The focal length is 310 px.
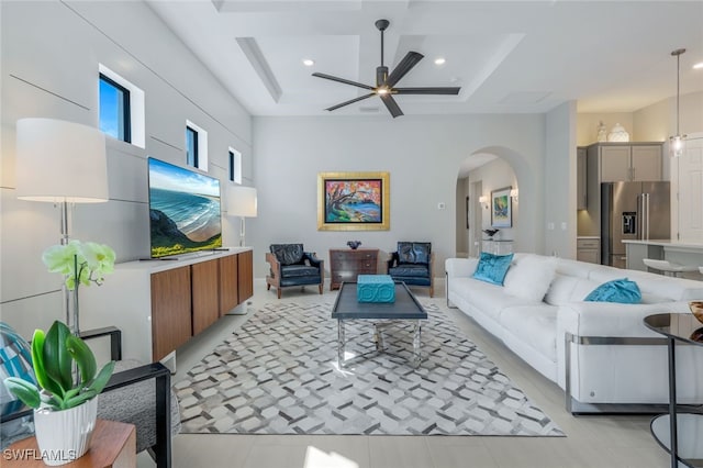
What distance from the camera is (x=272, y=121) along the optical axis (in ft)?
20.1

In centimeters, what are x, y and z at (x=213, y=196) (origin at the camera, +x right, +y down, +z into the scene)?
(-170, -47, 381)

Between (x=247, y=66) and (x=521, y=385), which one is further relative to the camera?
(x=247, y=66)

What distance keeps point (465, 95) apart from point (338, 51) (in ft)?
8.16

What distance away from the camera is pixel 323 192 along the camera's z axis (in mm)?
6137

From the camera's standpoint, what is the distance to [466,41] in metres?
3.79

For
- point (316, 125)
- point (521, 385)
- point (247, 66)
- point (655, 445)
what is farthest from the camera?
point (316, 125)

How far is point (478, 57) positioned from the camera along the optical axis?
4.22 meters

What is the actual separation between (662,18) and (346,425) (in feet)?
15.8

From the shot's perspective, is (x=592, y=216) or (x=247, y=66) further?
(x=592, y=216)

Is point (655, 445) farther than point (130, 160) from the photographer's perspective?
No

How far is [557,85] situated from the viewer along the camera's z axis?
4.70 m

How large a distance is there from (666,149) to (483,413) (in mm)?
6129

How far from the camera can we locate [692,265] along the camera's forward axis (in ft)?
12.3

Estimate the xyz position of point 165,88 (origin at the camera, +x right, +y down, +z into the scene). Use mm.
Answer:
(-1950, -1524, 3232)

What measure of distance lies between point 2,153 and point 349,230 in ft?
15.9

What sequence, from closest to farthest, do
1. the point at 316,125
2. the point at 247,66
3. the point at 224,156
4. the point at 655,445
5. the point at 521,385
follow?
the point at 655,445
the point at 521,385
the point at 247,66
the point at 224,156
the point at 316,125

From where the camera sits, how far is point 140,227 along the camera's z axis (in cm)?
290

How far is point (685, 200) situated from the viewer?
5.00 m

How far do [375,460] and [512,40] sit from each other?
14.3 ft

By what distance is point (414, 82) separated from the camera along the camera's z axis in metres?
4.98

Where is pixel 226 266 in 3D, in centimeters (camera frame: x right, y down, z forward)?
(-145, 38, 359)

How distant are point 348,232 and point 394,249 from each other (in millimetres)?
988
